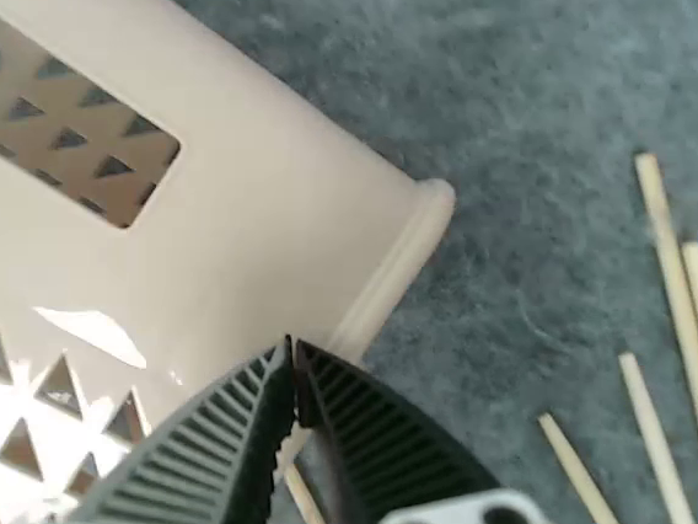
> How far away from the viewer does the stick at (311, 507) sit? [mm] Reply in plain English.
I'd estimate 169 mm.
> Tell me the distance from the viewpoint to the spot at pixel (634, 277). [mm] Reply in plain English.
The depth is 159 mm.
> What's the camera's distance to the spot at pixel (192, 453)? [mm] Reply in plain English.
The depth is 91 mm.
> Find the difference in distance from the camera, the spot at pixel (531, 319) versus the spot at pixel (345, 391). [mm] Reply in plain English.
The spot at pixel (531, 319) is 55 mm farther back.
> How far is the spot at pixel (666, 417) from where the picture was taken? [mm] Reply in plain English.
The spot at pixel (666, 417) sits about 158 mm away.
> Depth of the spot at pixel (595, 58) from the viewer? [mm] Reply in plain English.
I'd say 160 mm.
